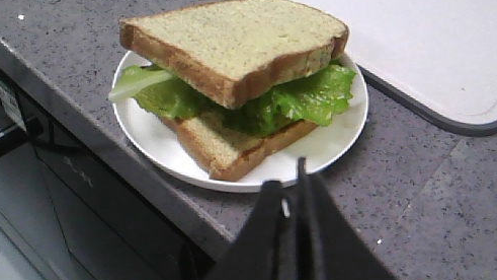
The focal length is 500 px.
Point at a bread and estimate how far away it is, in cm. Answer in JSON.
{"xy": [232, 48], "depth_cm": 31.4}
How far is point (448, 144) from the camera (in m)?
0.372
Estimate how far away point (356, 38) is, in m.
0.446
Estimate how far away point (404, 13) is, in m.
0.485
